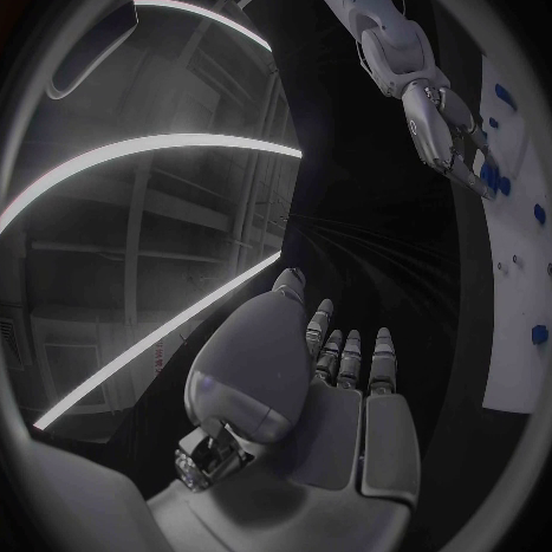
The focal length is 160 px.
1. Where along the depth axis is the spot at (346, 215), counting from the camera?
~1.172 meters
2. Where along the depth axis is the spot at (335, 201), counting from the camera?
~1.254 meters
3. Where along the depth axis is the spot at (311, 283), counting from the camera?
~1.147 meters
